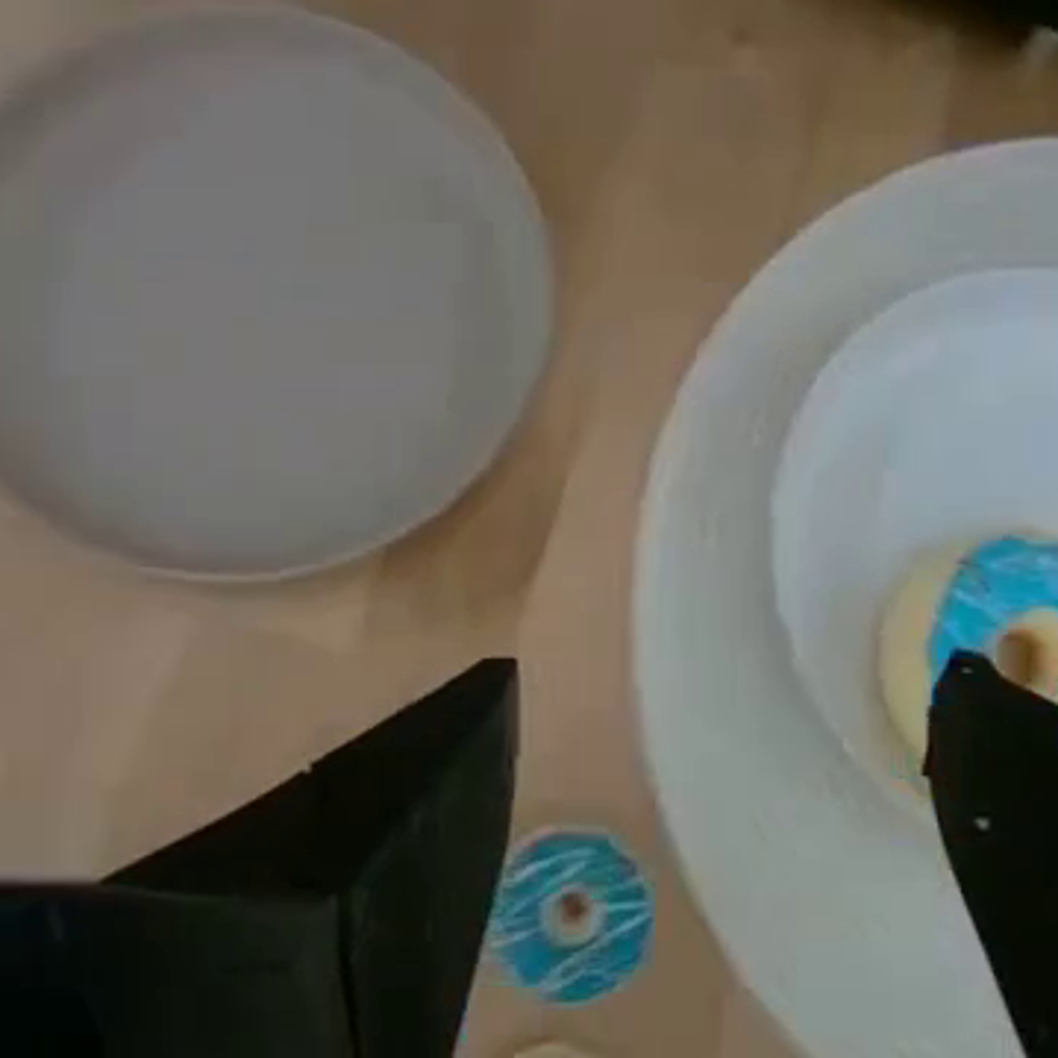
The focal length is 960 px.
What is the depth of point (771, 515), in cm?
31.4
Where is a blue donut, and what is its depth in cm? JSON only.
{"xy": [571, 865], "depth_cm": 27.5}
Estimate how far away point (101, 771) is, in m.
0.27
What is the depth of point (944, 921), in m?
0.29
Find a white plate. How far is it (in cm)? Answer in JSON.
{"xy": [239, 265], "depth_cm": 30.8}
